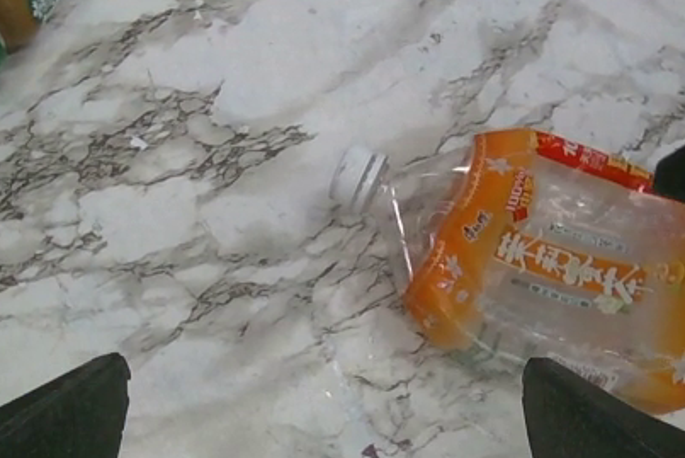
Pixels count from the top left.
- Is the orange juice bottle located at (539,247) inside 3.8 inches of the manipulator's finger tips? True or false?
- False
